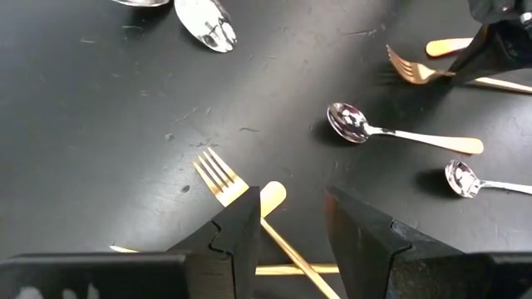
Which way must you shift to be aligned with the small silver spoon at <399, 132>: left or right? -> right
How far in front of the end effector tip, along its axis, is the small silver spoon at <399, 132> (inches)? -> 6.2
